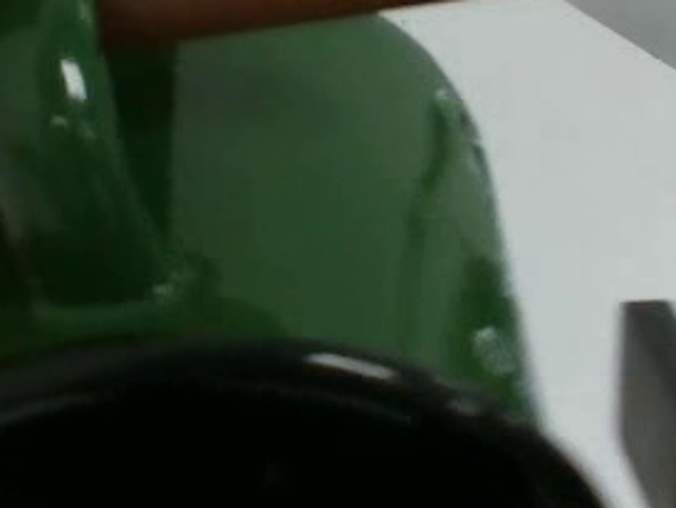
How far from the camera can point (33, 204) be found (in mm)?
134

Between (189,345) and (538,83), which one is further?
(538,83)

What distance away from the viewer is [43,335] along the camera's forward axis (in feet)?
0.459

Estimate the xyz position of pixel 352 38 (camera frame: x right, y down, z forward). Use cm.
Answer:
(0.2, -2.6, 18.1)

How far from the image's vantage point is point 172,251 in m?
0.143

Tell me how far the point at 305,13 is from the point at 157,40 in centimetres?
1.4

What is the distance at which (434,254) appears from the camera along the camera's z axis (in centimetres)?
15.9

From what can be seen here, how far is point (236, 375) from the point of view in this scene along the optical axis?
0.136 m

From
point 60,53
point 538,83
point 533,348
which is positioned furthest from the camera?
point 538,83

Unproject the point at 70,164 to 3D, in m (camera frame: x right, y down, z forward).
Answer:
(-0.024, -0.008, 0.132)

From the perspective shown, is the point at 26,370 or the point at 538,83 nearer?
the point at 26,370

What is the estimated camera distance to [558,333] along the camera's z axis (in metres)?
0.512

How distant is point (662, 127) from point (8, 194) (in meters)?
0.487

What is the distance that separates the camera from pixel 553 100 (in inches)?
22.96

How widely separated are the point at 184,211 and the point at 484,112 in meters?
0.426

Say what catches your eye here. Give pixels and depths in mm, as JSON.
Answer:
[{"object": "shared green mug", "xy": [253, 241], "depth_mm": 147}]

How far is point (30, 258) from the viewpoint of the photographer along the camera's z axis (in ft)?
0.458

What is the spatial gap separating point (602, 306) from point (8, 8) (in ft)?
1.354
